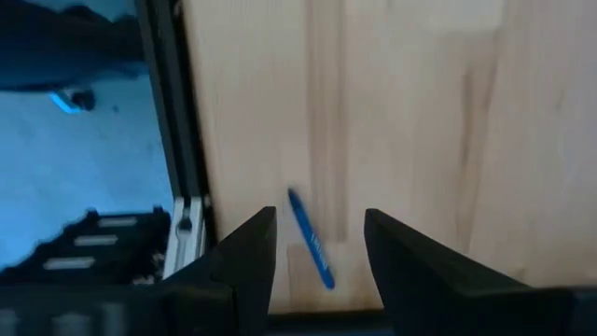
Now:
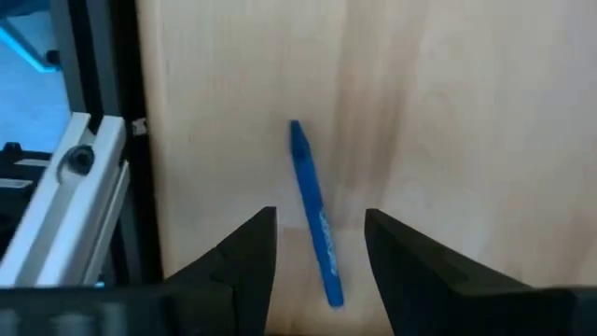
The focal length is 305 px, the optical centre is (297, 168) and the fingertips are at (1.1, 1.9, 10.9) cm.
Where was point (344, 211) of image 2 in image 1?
[326, 233]
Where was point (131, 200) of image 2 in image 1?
[207, 243]
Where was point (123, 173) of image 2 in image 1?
[203, 230]
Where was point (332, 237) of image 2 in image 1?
[322, 248]
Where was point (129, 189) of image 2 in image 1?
[206, 238]
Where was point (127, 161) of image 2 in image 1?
[204, 223]
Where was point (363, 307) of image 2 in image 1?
[347, 288]
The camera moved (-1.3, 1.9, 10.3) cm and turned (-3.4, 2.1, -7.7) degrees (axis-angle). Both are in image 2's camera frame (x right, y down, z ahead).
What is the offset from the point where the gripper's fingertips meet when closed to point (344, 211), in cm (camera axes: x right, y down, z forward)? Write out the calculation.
Same point in image 1: (326, 233)
Lens distortion: small
Corrected for the turn = (326, 233) rotated by (3.4, -2.1, 7.7) degrees = (307, 217)
Shift in x = 307 - 344 = -37 px
Pixels from centre = 307 - 297 = 10 px
Depth = (focal length * move right - pixels from centre * move ahead) / shift = (305 * (-1.3) - 10 * 10.3) / (-37) = (-396.5 - 103) / (-37) = -499.5 / (-37) = 13.5 cm
Right of the camera = (x - centre x) * depth / focal length = (344 - 297) * 13.5 / 305 = 2.1 cm
Down from the camera = (y - centre y) * depth / focal length = (211 - 168) * 13.5 / 305 = 1.9 cm
From the fingertips = (right, down, depth) - fingertips = (2.1, 1.9, 13.5) - (1.1, 1.9, 10.9) = (1.0, 0.0, 2.6) cm
Between the fingers? no
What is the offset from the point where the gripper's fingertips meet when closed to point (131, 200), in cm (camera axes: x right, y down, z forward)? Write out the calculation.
Same point in image 1: (207, 243)
Lens distortion: small
Corrected for the turn = (207, 243) rotated by (3.4, -2.1, 7.7) degrees = (188, 211)
Shift in x = 188 - 131 = 57 px
Pixels from centre = 188 - 297 = -109 px
Depth = (focal length * move right - pixels from centre * move ahead) / shift = (305 * (-1.3) - (-109) * 10.3) / 57 = (-396.5 - (-1122.7)) / 57 = 726.2 / 57 = 12.7 cm
Right of the camera = (x - centre x) * depth / focal length = (131 - 297) * 12.7 / 305 = -6.9 cm
Down from the camera = (y - centre y) * depth / focal length = (200 - 168) * 12.7 / 305 = 1.3 cm
From the fingertips = (right, down, depth) - fingertips = (-6.9, 1.3, 12.7) - (1.1, 1.9, 10.9) = (-8.0, -0.6, 1.8) cm
Between the fingers? no
